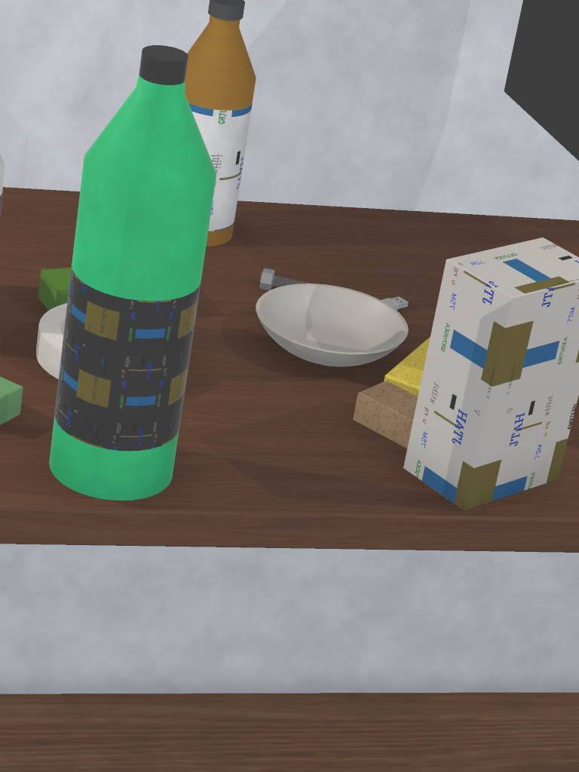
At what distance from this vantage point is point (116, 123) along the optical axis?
4.451 ft

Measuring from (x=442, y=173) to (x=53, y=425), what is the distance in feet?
2.404

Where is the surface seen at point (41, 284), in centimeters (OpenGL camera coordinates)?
(-20.1, 8.2, -170.1)

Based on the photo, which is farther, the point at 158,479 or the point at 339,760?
the point at 339,760

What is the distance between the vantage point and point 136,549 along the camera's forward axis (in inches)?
89.93

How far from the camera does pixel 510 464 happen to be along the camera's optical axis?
152.3 cm

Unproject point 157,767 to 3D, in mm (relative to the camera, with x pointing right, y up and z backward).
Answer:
(-143, -413, -2270)

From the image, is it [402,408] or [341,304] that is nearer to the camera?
[402,408]

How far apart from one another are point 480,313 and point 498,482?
13.9 cm

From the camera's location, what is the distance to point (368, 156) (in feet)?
6.925

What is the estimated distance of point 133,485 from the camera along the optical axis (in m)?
1.450

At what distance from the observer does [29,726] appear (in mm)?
2298

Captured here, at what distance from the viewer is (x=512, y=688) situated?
2492mm

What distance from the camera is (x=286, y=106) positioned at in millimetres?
2066

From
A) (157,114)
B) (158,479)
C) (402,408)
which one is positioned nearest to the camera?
(157,114)

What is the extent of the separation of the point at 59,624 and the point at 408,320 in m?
0.714

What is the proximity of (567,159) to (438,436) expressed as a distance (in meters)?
0.720
